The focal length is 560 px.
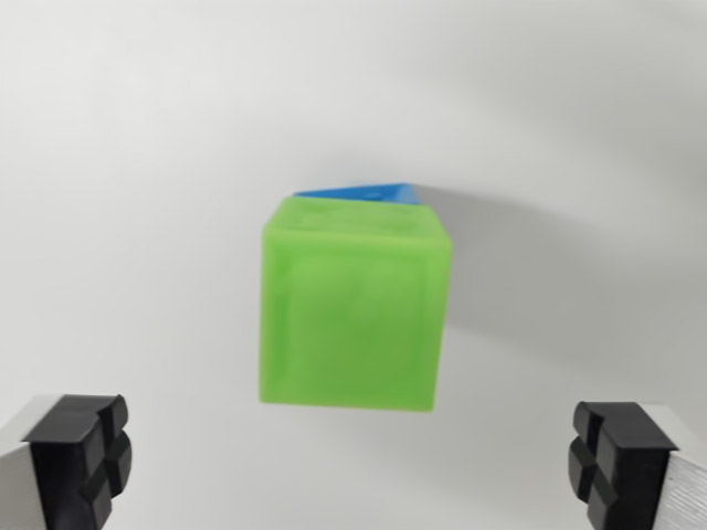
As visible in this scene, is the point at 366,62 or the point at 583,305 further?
the point at 583,305

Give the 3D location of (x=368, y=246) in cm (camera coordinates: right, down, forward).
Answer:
(0.2, -0.6, 15.6)

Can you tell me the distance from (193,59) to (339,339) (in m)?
0.152

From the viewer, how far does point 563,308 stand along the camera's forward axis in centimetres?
27.5

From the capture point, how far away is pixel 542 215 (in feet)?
0.861

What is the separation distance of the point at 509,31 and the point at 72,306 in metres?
0.239

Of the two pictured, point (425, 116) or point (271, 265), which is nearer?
point (271, 265)

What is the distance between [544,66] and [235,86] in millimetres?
134

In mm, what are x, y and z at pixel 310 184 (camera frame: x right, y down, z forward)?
(-24, -38, 258)

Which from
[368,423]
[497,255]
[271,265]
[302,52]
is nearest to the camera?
[271,265]

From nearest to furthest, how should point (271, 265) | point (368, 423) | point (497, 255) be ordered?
point (271, 265)
point (497, 255)
point (368, 423)

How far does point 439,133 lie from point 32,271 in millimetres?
202

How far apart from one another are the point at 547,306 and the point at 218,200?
0.545 feet

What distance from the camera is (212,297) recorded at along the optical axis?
273 mm

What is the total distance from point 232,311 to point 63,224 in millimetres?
87

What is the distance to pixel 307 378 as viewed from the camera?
16.6cm

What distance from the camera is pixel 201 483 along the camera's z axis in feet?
0.990

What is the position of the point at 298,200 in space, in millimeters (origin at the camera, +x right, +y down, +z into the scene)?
(-23, -24, 203)

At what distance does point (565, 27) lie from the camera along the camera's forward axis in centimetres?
24.0

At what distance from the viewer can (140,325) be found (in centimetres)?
27.7

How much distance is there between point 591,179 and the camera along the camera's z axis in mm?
258

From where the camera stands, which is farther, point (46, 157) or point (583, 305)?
point (583, 305)

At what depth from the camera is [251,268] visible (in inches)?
10.59
